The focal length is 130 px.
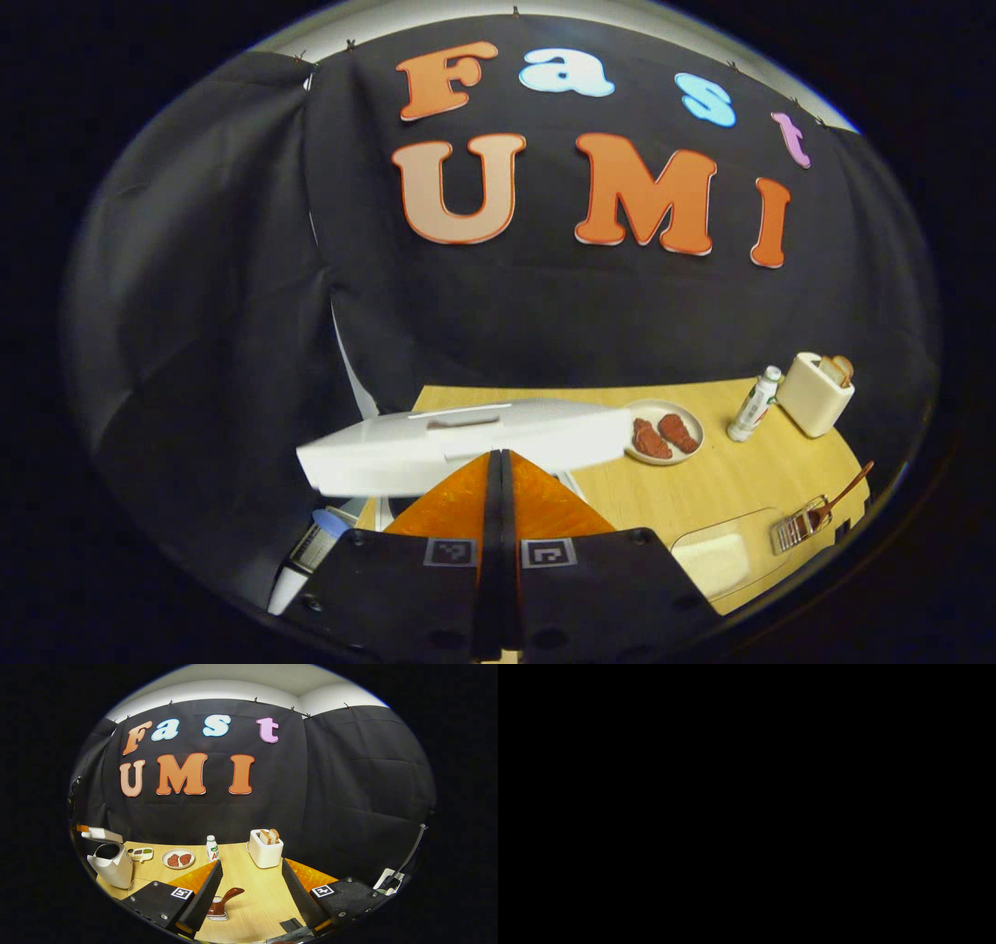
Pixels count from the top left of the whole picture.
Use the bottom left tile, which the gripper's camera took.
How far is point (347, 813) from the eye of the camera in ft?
2.169

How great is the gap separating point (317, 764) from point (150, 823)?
1433mm

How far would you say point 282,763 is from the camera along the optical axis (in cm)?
91.1

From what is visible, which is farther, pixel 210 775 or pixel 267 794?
pixel 267 794

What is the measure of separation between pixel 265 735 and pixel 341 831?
97.5 cm

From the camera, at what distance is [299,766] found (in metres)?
0.953

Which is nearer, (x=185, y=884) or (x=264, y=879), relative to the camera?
(x=185, y=884)

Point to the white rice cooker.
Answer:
(113,868)

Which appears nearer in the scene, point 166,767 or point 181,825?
point 166,767

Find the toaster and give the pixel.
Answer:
(265, 851)

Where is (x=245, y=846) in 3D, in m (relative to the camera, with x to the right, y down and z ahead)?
(-0.041, 0.291, 0.778)

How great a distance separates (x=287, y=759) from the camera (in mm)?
911

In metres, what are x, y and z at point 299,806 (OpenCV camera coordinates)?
(0.419, -0.003, 1.041)

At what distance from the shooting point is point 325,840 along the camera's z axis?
0.808 metres

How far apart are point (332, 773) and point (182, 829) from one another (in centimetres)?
119.9

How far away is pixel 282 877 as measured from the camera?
464mm

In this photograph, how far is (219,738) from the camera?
29.07 inches

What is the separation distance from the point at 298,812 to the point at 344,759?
0.648 metres

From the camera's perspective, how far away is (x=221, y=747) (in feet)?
2.498

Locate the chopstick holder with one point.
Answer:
(217, 913)

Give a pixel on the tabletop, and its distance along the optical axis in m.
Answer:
(249, 897), 0.346 m
